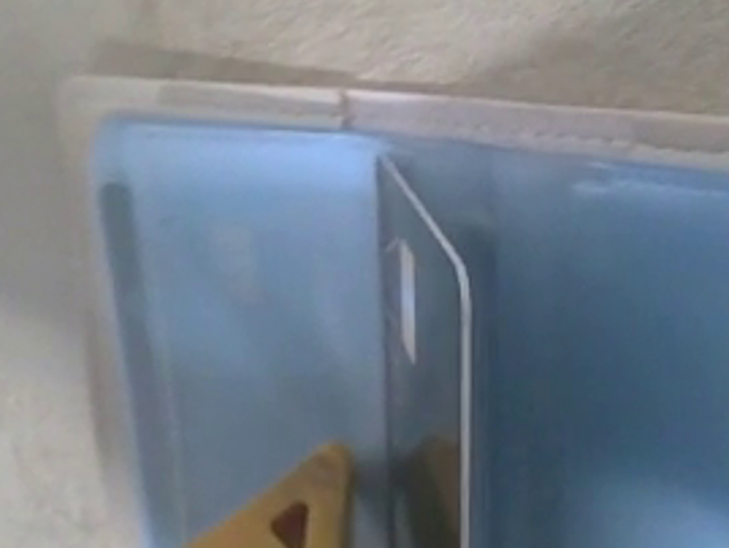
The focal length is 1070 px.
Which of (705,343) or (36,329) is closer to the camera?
(705,343)

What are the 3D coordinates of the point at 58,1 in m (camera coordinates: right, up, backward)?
(-0.051, 0.046, -0.184)

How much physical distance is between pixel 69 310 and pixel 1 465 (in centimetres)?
5.7

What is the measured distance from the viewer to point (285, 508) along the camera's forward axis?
0.410 feet

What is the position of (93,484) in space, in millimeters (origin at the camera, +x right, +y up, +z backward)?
(-53, -41, -212)

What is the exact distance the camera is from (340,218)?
142 millimetres

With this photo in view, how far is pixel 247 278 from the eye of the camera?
15.9 centimetres

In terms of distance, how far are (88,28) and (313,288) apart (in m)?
0.065

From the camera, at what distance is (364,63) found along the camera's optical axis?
0.447 ft

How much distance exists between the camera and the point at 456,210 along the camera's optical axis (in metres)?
0.128

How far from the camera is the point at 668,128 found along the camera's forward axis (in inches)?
4.22

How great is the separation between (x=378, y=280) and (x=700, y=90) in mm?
49

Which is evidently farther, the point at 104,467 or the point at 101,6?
the point at 104,467

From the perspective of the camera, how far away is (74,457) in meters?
0.215

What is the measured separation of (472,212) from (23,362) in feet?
0.422

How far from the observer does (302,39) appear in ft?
0.471

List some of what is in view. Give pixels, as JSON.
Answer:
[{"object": "upright card", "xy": [429, 348]}]

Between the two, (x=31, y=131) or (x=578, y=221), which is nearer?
(x=578, y=221)
